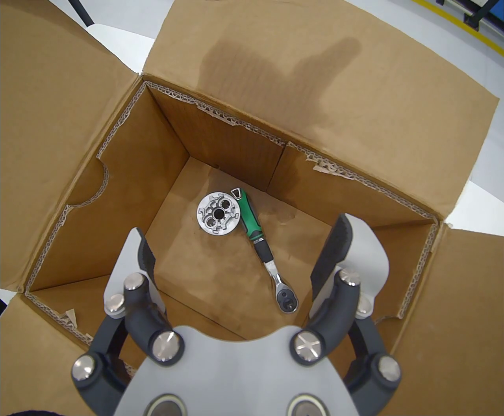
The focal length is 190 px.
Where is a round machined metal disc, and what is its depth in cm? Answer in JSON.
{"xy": [217, 212], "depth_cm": 26.2}
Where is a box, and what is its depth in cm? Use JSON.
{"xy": [314, 107], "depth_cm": 15.2}
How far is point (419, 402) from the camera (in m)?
0.13
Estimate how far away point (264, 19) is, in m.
0.15
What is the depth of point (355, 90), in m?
0.14
